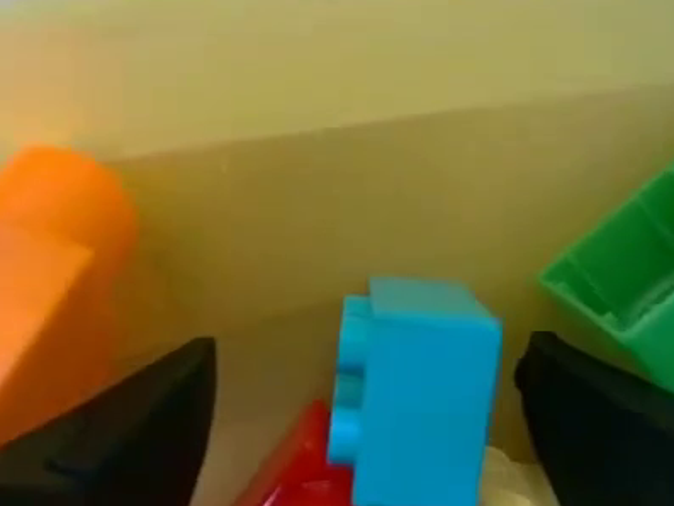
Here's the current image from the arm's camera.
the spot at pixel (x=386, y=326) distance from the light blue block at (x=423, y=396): 12 mm
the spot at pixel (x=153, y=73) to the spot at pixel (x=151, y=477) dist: 77 mm
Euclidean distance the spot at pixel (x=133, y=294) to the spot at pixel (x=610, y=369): 93 mm
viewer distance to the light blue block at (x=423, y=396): 80 mm
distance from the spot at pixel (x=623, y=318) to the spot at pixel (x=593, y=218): 23 mm
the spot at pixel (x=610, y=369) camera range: 88 mm
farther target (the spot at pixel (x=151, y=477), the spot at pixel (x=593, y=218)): the spot at pixel (x=593, y=218)
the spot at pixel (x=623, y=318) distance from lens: 97 mm
